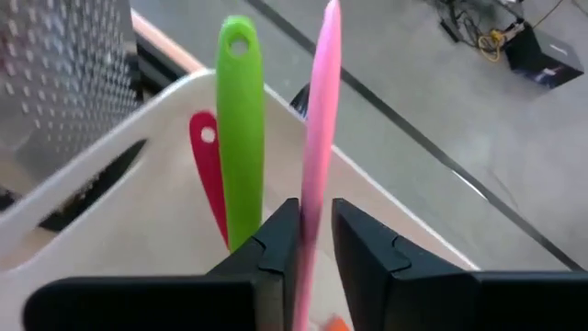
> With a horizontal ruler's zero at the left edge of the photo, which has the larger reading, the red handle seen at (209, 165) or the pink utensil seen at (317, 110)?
The pink utensil
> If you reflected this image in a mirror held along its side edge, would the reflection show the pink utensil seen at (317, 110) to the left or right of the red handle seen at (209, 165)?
Left
